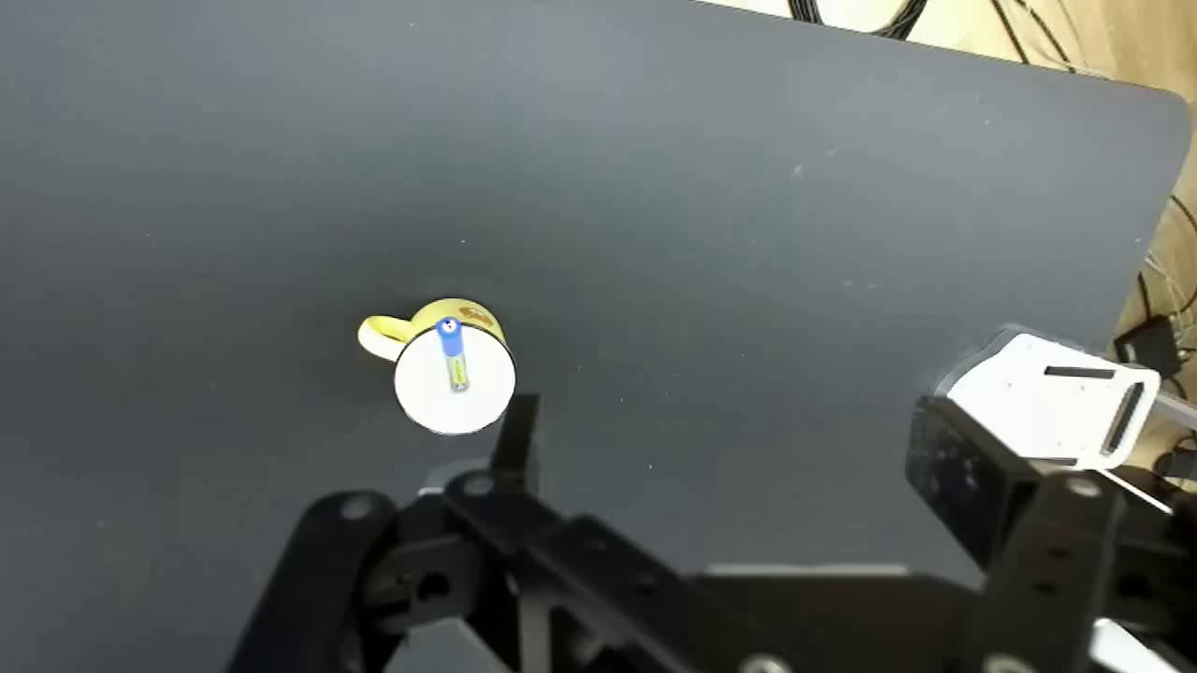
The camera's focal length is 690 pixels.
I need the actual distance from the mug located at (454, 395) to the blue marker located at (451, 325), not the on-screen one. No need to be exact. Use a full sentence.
The segment joining the mug located at (454, 395) and the blue marker located at (451, 325) has a length of 7 centimeters.
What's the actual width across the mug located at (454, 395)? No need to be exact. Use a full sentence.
A grasp on the mug located at (454, 395) requires a jaw opening of about 9 centimeters.
